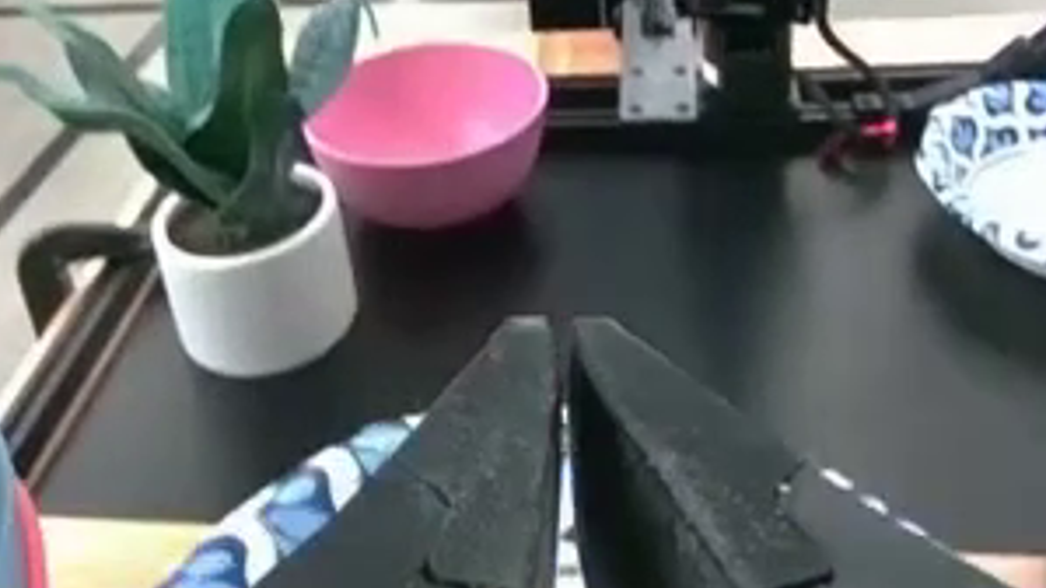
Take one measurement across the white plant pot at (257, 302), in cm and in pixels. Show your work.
Physical span ~ 9.5 cm
Edges: (169, 298), (349, 255)
Apparent span = sqrt((349 - 169)**2 + (298 - 255)**2) = 185 px
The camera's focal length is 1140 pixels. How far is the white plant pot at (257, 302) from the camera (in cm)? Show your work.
Depth = focal length * physical span / apparent span = 1140 * 9.5 / 185 = 58.5 cm
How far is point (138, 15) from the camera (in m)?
3.242
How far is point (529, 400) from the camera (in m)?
0.085
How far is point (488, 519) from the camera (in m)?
0.066
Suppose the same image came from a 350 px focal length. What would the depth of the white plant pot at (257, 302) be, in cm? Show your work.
Depth = focal length * physical span / apparent span = 350 * 9.5 / 185 = 18.0 cm
